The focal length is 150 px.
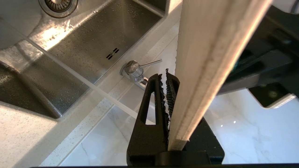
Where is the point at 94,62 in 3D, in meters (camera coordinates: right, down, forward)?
(-0.173, -0.070, 0.480)

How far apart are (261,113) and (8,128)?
0.709 meters

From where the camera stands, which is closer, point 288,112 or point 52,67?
point 52,67

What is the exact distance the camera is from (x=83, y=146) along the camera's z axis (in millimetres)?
476

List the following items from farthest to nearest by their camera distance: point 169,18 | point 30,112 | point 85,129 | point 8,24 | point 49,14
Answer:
1. point 169,18
2. point 85,129
3. point 49,14
4. point 8,24
5. point 30,112

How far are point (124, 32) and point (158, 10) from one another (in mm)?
159

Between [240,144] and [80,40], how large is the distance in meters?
0.634

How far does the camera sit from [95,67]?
47.5cm

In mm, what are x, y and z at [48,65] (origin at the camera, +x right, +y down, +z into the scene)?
(-312, -59, 465)

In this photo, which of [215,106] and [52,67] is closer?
[52,67]

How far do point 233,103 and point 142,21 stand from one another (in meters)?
0.451

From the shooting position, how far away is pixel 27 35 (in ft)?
1.356

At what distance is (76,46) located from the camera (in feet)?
1.624

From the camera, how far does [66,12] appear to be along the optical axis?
18.26 inches

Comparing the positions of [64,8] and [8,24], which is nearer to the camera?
[8,24]

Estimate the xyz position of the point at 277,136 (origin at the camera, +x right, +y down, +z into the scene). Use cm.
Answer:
(43.3, 17.4, 49.8)

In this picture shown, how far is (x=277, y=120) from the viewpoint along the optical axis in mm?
519

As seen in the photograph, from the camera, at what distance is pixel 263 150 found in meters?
0.481

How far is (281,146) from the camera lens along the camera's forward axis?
48.4 cm

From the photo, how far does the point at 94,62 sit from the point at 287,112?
2.279ft

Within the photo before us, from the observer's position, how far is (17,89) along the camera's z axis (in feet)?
1.360

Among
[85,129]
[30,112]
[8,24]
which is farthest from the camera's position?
[85,129]

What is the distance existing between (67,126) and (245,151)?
0.562 metres
